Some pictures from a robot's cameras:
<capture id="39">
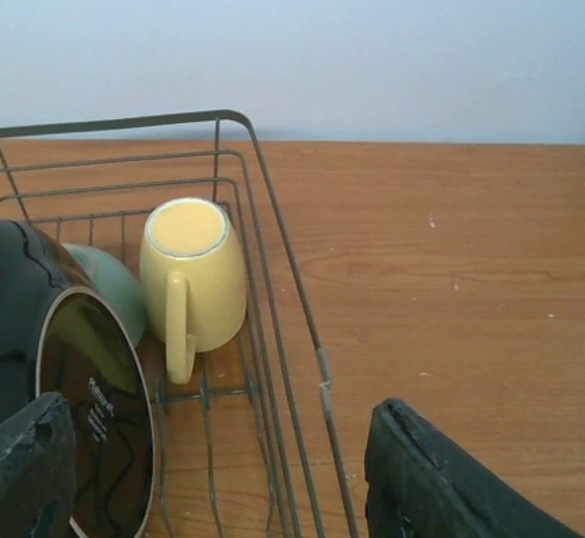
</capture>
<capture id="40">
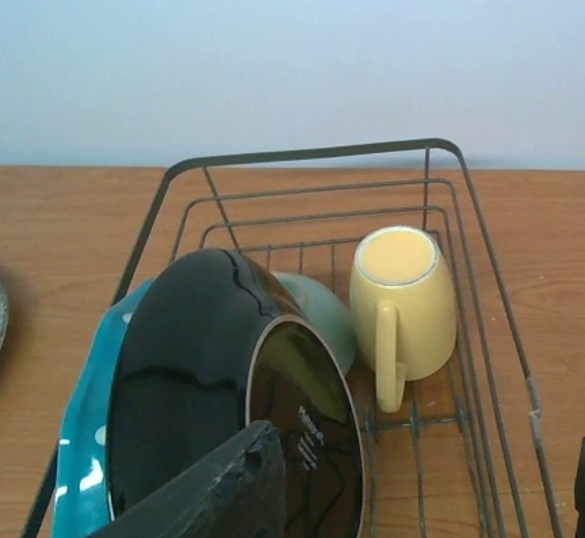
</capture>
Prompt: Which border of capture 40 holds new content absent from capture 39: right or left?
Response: left

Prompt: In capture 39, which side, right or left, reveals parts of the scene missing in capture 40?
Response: right

